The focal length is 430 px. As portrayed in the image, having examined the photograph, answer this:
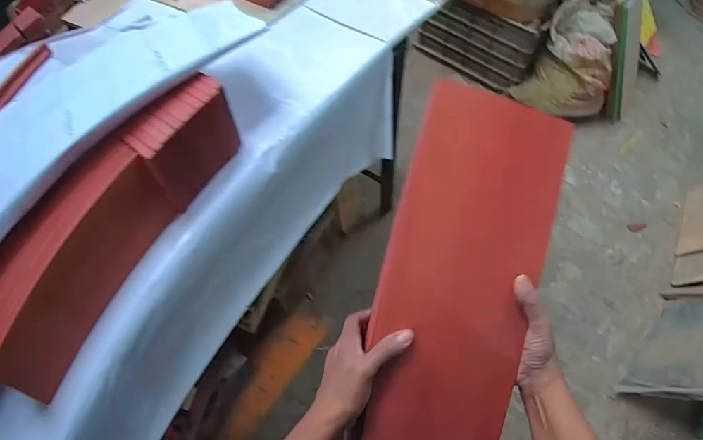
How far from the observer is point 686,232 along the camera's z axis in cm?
134.1

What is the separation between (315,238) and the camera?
1316 mm

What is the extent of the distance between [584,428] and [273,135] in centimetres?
67.7

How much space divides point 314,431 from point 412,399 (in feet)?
0.34

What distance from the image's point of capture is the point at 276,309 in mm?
1231

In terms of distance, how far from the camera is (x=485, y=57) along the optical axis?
170.2cm

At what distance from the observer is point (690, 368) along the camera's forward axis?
0.92 m

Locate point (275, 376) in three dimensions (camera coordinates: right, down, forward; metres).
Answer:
(-0.249, 0.456, 1.245)

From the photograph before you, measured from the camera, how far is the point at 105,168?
59.2cm

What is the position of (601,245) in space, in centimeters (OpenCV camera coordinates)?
(89.7, 8.4, 137.7)

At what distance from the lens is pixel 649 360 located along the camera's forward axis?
110.0cm

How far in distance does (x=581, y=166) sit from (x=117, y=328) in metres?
1.68

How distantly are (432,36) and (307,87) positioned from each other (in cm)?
118.4

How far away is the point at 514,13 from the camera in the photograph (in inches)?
57.04

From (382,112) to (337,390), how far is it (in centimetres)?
72.9

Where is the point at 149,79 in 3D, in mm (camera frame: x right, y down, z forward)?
(-363, -239, 664)

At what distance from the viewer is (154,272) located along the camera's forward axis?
67.1cm
